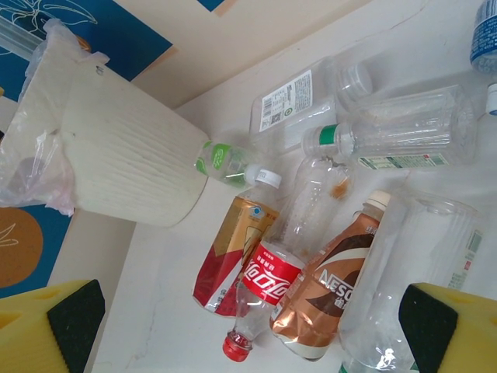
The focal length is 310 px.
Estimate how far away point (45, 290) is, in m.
0.081
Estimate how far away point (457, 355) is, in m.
0.071
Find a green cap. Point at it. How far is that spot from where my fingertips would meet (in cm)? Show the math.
Where the fingertips would meet: pixel (251, 295), depth ≈ 9.4 cm
Green cap: pixel (327, 136), depth ≈ 32.9 cm
Ahead = object depth - fingertip depth = 32.9 - 9.4 = 23.5 cm
Right of the fingertips ≈ 8.5 cm
Down from the fingertips ≈ -8.8 cm
Distance = √(ahead² + right² + down²) = √(23.5² + 8.5² + (-8.8)²) = 26.5 cm
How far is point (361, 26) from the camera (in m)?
0.416
